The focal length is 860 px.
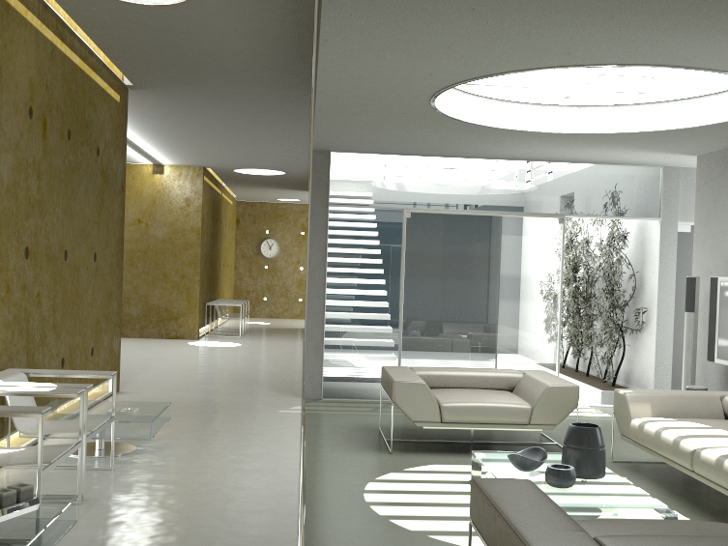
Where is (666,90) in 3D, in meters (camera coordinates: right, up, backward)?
(2.48, 1.49, -7.03)

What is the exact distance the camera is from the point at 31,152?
6182 mm

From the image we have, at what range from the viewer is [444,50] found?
5.00m

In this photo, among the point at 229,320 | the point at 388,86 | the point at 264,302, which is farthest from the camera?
the point at 264,302

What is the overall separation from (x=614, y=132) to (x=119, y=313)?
541cm

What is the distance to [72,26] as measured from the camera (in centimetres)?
716

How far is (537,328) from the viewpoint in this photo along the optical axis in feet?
31.0

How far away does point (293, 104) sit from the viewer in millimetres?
9928

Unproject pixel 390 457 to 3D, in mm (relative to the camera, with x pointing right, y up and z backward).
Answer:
(198, -1401, -6476)

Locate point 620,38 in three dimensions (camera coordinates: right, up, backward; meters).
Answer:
(1.37, 1.26, -4.62)

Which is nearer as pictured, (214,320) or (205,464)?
(205,464)

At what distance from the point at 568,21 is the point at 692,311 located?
4628 millimetres

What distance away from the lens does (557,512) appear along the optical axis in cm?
299

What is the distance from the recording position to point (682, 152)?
335 inches

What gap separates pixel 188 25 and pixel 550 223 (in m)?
4.55

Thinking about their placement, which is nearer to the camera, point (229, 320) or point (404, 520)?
point (404, 520)

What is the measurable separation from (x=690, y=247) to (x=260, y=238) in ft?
52.4

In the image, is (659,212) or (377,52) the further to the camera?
(659,212)

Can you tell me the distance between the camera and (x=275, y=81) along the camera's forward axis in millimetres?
8742

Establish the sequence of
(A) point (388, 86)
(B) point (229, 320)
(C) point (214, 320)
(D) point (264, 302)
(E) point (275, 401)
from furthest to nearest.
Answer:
(D) point (264, 302)
(B) point (229, 320)
(C) point (214, 320)
(E) point (275, 401)
(A) point (388, 86)

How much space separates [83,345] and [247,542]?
13.3ft

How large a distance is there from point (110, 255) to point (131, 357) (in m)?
4.45

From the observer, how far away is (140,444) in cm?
665
